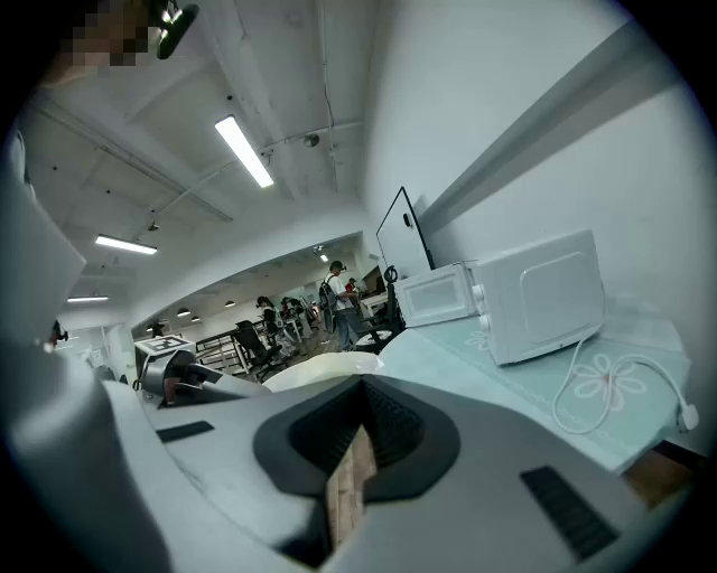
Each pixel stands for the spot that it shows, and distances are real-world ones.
Query: how far between the spot at (502,174) and the spot at (398,337)
Result: 3.5 feet.
Query: how far between the spot at (263,174) and the spot at (266,262)
Result: 6.0 feet.
Query: how far between the spot at (324,256) and the spot at (483,206)
Result: 12.8 feet.
Query: Camera-to-spot at (266,262) range?
Result: 10.7 feet.
Query: Would you say the spot at (324,256) sits under 10 feet away from the camera?
Result: No.
Query: depth from camera for the spot at (398,337)
Result: 2.6 feet.
Query: Is the spot at (385,259) nearer than 10 feet to the camera or not?
Result: Yes.
Query: State how much farther from the camera the spot at (263,174) is than the spot at (483,206).
Result: 3.2 feet.
